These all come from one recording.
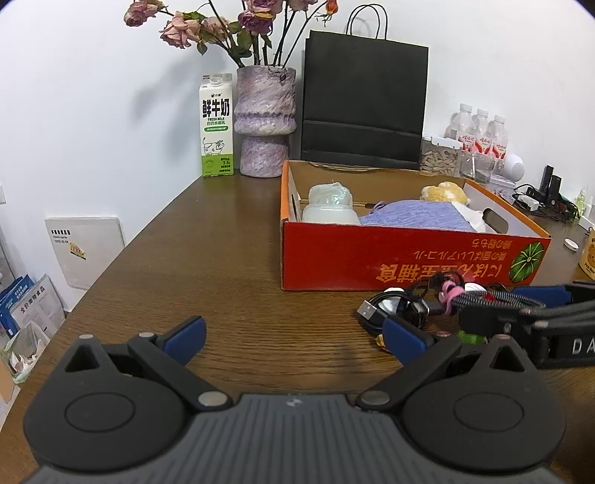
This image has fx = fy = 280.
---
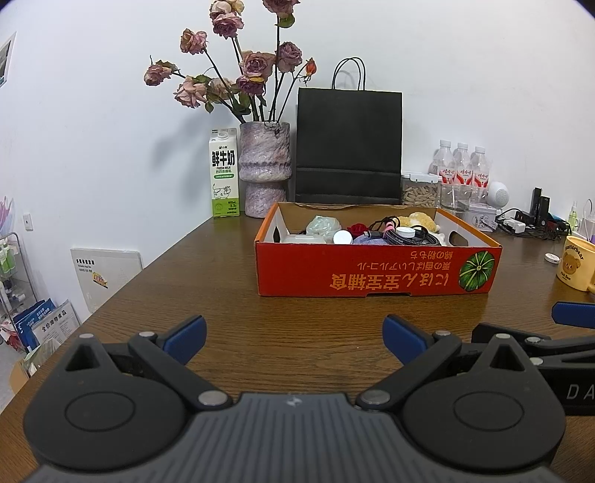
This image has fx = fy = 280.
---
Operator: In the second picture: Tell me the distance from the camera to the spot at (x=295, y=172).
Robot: 0.708 m.
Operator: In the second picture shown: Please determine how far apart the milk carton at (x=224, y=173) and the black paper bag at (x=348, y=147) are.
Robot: 0.319 m.
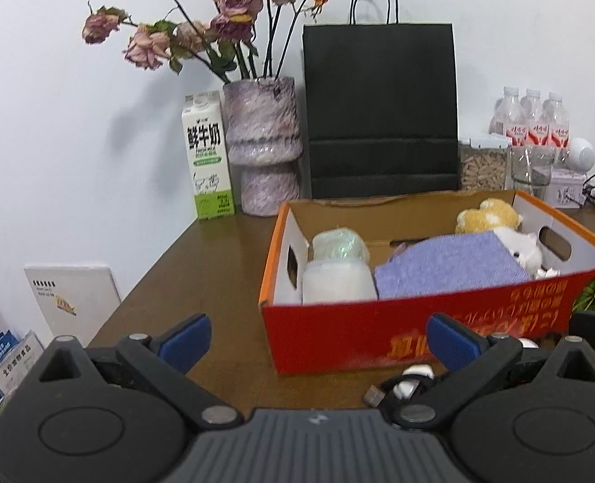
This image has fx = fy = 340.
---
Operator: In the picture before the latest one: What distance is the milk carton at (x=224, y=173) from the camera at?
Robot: 0.682 m.
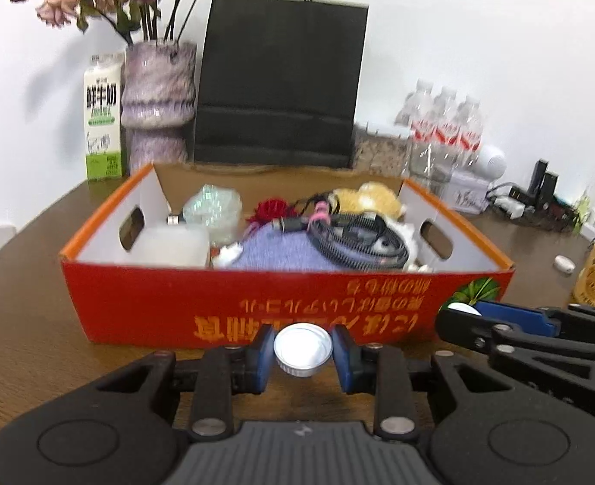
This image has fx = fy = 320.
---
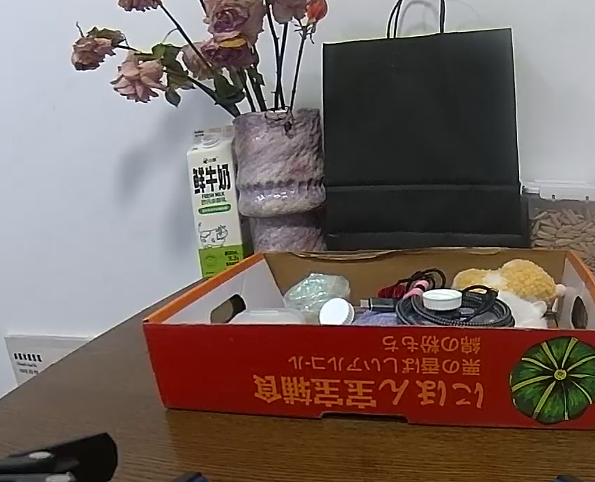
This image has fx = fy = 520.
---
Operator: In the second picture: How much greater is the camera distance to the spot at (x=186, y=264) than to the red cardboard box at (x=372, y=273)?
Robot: 0.117 m.
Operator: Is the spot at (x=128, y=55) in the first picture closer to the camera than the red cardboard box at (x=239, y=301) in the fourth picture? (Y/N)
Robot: N.
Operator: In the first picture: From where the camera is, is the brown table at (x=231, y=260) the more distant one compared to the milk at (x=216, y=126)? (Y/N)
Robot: N.
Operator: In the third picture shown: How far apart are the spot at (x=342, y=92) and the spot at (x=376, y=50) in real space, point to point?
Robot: 0.092 m.
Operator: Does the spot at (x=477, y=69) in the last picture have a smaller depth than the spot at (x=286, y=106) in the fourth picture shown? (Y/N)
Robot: N.
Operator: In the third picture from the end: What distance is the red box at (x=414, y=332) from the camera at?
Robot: 0.228 m.
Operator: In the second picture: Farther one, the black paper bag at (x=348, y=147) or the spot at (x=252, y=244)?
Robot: The black paper bag at (x=348, y=147).
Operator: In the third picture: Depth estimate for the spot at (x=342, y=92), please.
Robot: 0.511 m.
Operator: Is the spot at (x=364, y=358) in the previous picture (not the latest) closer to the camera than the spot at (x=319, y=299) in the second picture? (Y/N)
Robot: Y.
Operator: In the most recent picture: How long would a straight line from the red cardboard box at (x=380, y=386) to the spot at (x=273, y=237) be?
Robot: 0.453 m.
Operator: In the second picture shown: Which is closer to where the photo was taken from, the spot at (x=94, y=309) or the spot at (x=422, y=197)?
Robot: The spot at (x=422, y=197).
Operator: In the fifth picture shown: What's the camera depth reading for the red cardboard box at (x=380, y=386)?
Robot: 0.315 m.
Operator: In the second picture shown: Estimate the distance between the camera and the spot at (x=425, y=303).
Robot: 0.317 m.
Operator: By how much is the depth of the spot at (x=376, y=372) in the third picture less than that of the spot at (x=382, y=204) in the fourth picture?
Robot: 0.110 m.
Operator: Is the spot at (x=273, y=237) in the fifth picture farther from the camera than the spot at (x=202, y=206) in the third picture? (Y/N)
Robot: Y.
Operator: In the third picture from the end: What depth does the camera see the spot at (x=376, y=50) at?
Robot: 0.478 m.
